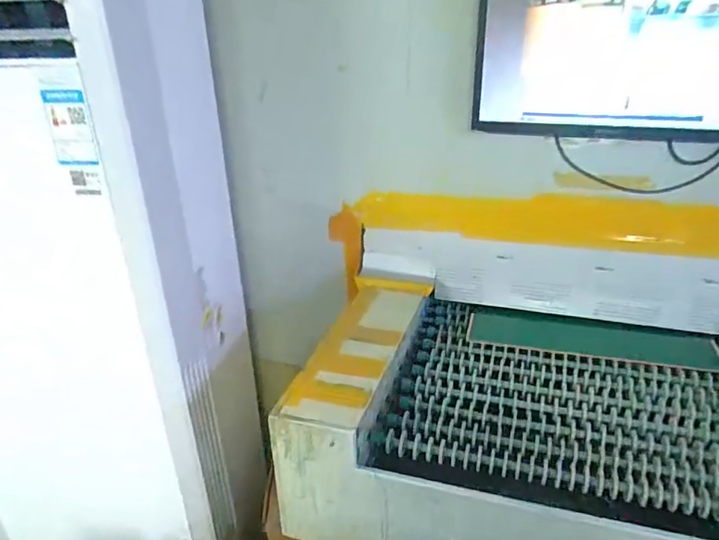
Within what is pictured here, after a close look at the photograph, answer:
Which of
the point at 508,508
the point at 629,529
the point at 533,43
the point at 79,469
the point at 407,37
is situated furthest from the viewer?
the point at 79,469

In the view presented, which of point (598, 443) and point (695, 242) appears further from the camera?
point (695, 242)

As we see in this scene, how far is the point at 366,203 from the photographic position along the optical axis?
1328 millimetres

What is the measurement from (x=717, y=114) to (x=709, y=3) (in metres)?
0.20

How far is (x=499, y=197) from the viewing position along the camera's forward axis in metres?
1.23

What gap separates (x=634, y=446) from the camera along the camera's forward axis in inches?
35.07

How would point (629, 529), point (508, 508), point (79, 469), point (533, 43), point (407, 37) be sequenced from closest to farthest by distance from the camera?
point (629, 529)
point (508, 508)
point (533, 43)
point (407, 37)
point (79, 469)

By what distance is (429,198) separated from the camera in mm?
1278

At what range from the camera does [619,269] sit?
125.4cm

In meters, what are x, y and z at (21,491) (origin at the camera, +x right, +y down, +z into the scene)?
(-0.846, 0.558, 1.316)

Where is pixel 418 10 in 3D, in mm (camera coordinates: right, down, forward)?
(124, -529, 1144)

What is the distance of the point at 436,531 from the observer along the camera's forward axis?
2.841ft

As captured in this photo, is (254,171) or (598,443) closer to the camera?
(598,443)

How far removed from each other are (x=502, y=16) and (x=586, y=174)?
371mm

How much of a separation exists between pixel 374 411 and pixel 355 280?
0.44 metres

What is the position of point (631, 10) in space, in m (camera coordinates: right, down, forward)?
(0.488, -0.459, 0.982)

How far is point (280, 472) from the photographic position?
0.88 metres

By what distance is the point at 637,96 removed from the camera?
1.06m

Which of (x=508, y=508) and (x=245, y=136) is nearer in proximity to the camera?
(x=508, y=508)

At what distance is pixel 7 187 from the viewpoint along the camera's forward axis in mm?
1054

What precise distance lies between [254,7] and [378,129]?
384 mm

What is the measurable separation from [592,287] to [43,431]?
139.7 cm

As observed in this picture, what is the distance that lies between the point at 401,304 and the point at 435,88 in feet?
1.56
